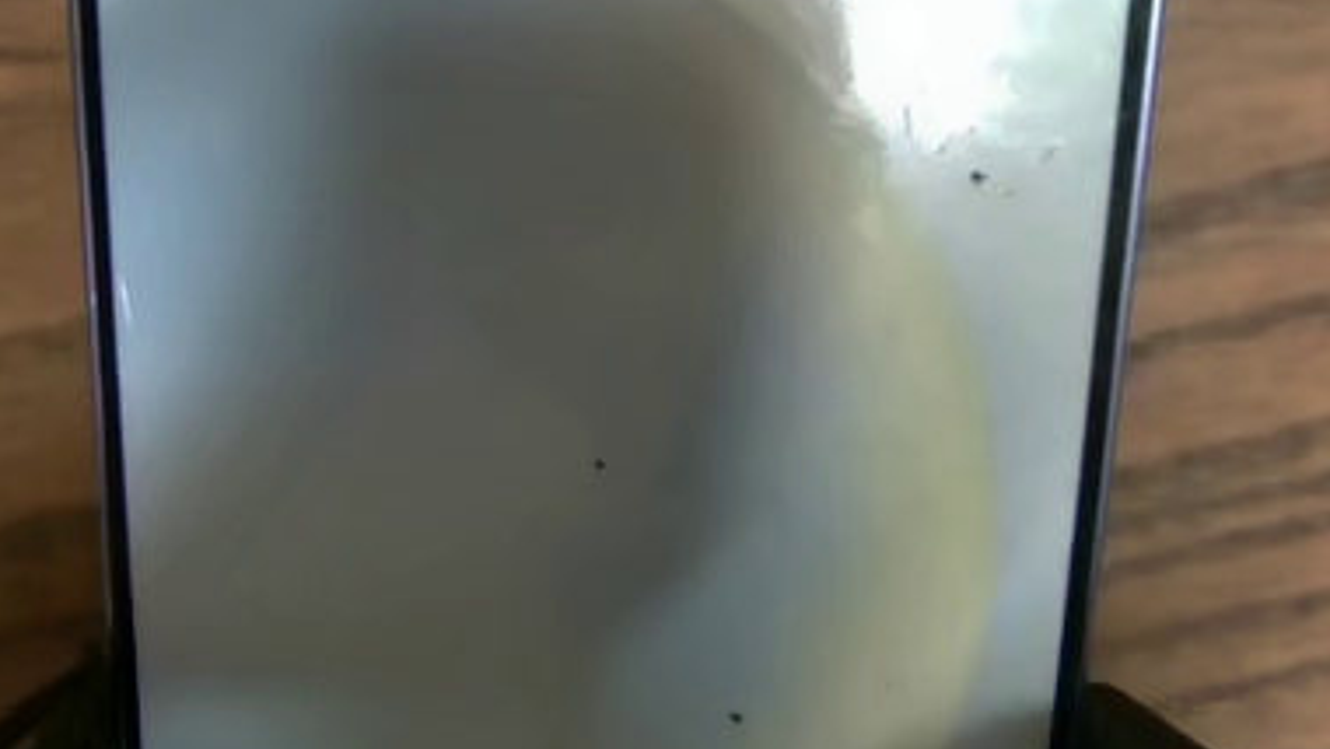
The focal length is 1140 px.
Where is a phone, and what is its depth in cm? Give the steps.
Location: (607, 299)
Edges: (96, 332), (1125, 332)
Size in pixels = 1125 - 96 = 1029 px
Physical size ≈ 7.7 cm
Depth = focal length × physical size / size in pixels = 1140 × 7.7 / 1029 = 8.5 cm
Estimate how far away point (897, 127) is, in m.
0.08
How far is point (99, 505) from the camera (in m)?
0.10
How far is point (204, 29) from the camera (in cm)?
7.9
